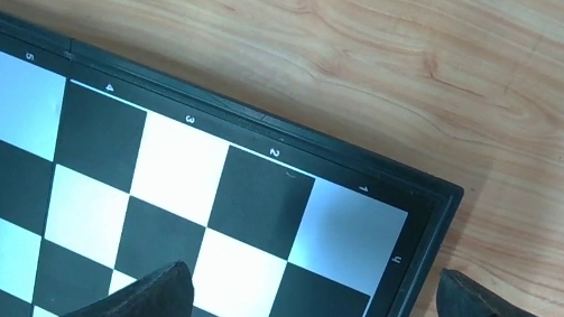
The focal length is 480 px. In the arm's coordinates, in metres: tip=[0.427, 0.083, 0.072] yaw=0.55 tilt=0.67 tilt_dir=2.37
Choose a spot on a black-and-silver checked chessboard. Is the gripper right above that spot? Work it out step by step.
Black-and-silver checked chessboard: at (54, 180)
Spot straight below the gripper: (335, 245)
Gap right in the picture ≈ -0.121 m
Gap up in the picture ≈ 0.023 m
Picture right, in the arm's axes = (cos(yaw), sin(yaw)) = (cos(0.55), sin(0.55)) = (0.853, 0.523)
Picture up, in the arm's axes = (-sin(yaw), cos(yaw)) = (-0.523, 0.853)
Move = gap right × picture right + gap up × picture up = -0.121 × (0.853, 0.523) + 0.023 × (-0.523, 0.853) = (-0.115, -0.044) m
Goal = tip + move = (0.427, 0.083) + (-0.115, -0.044) = (0.312, 0.039) m
Length of the move = √((-0.115)² + (-0.044)²) = 0.123 m
Lined up (within 0.02 m)? 0.123 ≥ 0.02, so no
